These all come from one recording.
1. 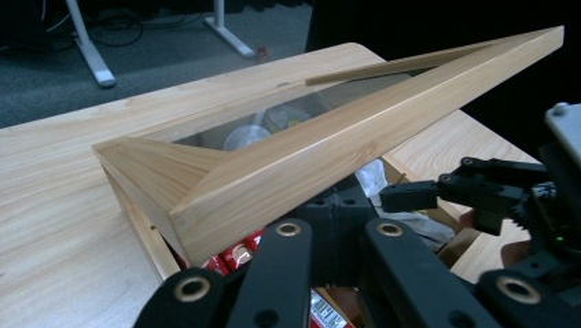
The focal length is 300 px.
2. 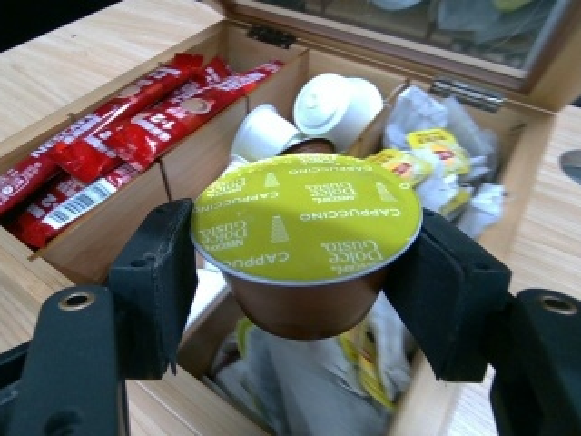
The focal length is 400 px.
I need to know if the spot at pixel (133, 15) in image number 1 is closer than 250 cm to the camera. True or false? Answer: True
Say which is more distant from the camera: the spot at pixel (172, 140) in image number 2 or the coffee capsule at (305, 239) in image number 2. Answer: spot at pixel (172, 140) in image number 2
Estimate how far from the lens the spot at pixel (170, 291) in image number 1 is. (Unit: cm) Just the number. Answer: 5.6
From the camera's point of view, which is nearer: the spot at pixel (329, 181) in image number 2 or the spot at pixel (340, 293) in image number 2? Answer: spot at pixel (340, 293) in image number 2
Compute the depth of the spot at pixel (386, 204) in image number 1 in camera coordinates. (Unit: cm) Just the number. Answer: 22.7
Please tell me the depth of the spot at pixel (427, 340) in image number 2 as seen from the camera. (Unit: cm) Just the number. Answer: 7.8
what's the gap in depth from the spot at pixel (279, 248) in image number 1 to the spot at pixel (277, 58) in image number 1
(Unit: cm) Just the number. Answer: 176.6
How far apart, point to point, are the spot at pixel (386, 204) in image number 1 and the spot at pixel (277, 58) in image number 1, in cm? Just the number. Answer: 175.0
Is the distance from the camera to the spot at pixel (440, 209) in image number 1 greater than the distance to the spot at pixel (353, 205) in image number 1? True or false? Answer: True
